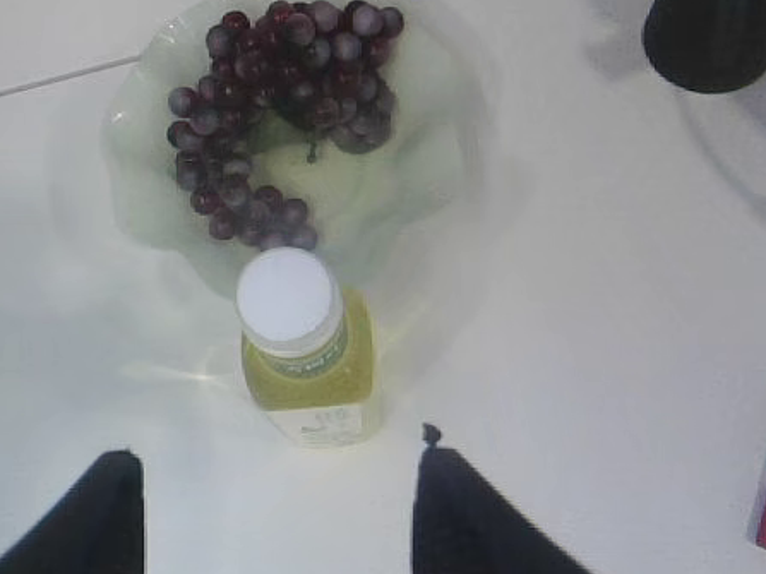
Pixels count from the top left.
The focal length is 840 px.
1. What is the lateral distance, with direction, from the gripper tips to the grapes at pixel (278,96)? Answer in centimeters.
0.5 cm right
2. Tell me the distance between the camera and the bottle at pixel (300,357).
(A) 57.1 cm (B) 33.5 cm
(B) 33.5 cm
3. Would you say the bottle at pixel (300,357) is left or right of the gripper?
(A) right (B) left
(A) right
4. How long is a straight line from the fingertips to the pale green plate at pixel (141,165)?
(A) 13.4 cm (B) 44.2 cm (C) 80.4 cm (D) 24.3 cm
(B) 44.2 cm
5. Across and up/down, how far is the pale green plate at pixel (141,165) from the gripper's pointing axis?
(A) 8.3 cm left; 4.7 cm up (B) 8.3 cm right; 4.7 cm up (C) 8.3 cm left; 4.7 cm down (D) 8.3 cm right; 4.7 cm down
(C) 8.3 cm left; 4.7 cm down
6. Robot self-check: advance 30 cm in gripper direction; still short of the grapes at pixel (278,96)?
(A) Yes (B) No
(A) Yes
